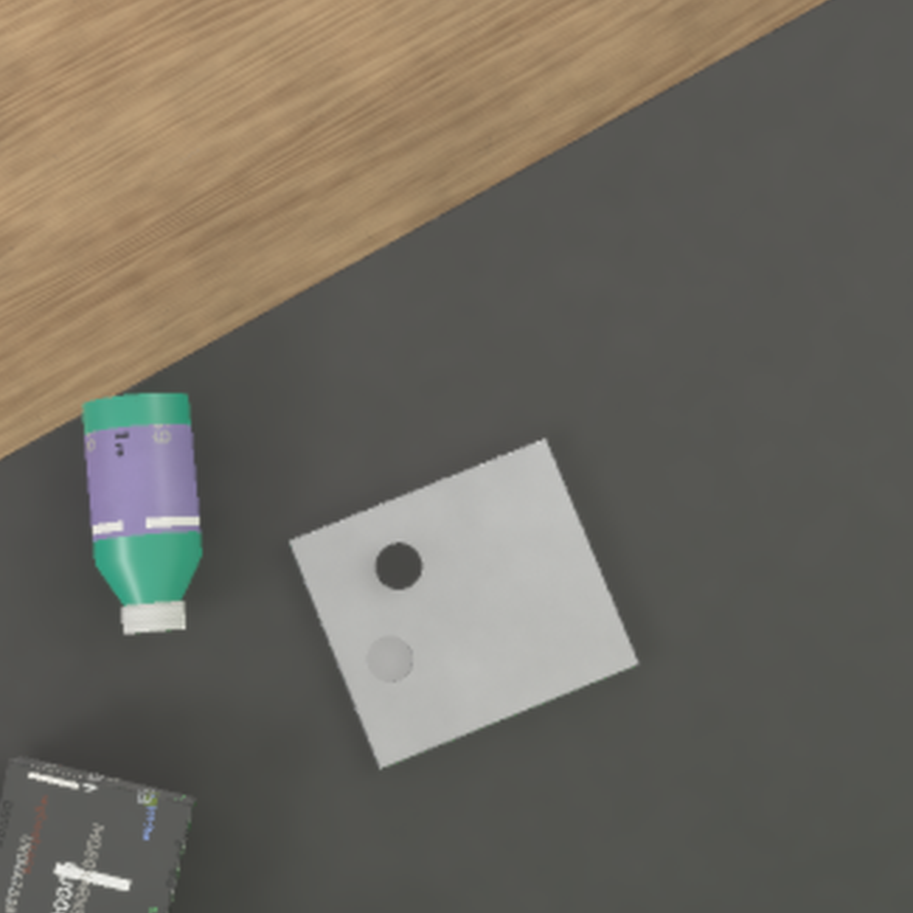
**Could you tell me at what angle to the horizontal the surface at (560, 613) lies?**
about 0°

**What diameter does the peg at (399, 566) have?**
about 2.3 cm

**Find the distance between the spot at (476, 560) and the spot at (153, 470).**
about 16.6 cm

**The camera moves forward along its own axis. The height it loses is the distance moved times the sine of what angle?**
about 83°

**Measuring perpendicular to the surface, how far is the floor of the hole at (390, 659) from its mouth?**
about 0.7 cm

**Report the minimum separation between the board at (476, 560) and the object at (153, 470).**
about 4.4 cm

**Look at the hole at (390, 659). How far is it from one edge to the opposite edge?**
about 2.3 cm

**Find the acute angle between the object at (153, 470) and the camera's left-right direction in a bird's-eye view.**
about 84°

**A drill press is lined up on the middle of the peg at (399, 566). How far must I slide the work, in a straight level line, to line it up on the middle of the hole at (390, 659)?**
about 4.5 cm

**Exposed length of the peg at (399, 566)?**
about 0.9 cm

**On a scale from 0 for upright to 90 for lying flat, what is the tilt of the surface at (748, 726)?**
about 90°

